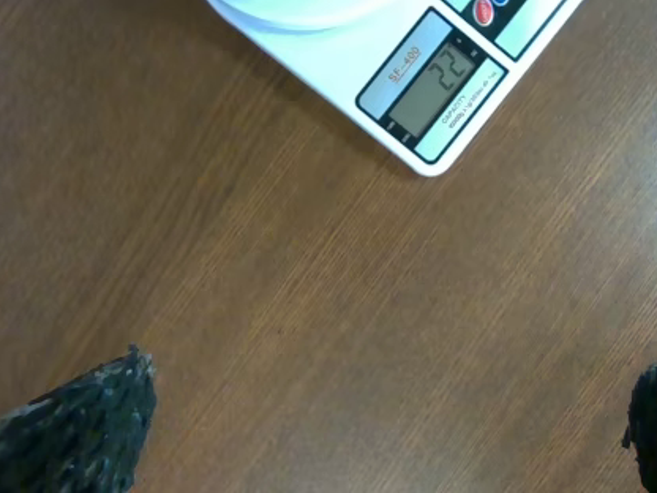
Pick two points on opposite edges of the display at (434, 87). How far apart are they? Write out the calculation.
Actual span ≈ 5.1 cm
Opposite edges: (402, 126), (462, 54)
Apparent span = √((462 − 402)² + (126 − 54)²) = 94 px
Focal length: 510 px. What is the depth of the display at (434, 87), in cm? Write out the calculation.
Depth = focal length × actual span ÷ apparent span = 510 × 5.1 ÷ 94 = 27.7 cm
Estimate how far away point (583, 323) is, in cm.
28.9
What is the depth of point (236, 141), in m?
0.30
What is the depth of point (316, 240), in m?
0.30
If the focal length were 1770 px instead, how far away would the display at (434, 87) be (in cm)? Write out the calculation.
Depth = focal length × actual span ÷ apparent span = 1770 × 5.1 ÷ 94 = 96.0 cm
